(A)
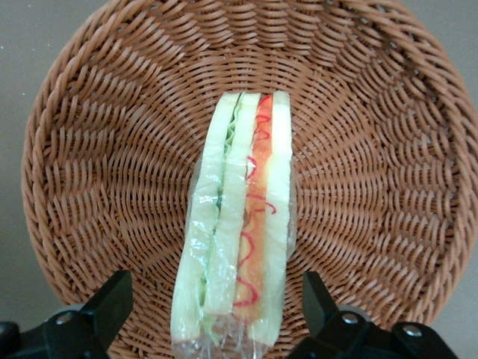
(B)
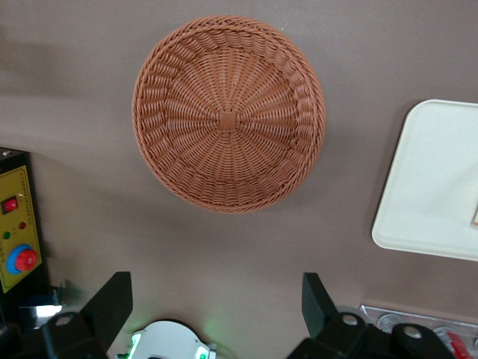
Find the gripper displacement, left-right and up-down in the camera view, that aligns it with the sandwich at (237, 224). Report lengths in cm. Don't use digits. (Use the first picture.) one centimetre right; four centimetres up
